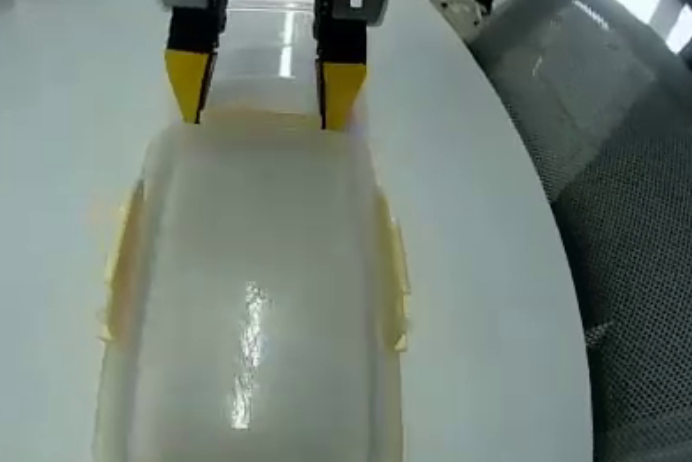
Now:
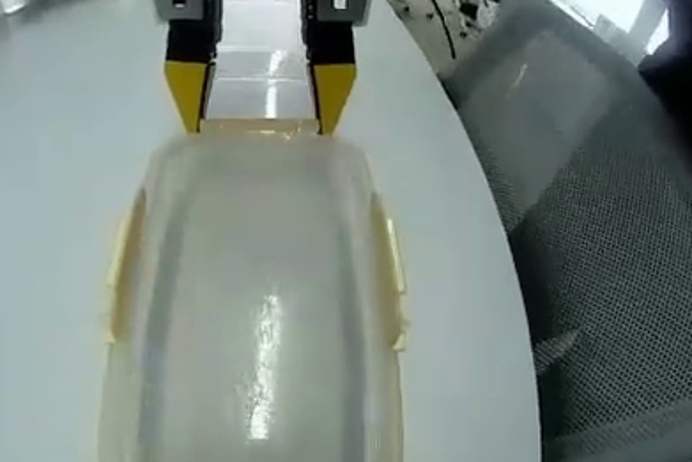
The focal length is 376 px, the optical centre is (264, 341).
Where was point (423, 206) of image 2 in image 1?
[462, 170]
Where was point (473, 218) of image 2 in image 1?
[514, 187]
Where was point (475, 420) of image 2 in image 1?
[525, 409]
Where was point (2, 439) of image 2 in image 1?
out of view
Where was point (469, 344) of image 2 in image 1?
[518, 322]
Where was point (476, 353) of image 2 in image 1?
[526, 333]
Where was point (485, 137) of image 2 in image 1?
[517, 109]
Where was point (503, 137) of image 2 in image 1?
[536, 109]
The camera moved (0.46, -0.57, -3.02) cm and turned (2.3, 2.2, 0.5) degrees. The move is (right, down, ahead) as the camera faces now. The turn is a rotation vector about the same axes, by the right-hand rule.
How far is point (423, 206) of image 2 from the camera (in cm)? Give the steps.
Match in image 1: (462, 170)
Lens distortion: too large to triangulate
Depth ≈ 23.2 cm
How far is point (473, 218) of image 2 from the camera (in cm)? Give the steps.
Match in image 1: (514, 187)
Lens distortion: too large to triangulate
Depth ≈ 23.1 cm
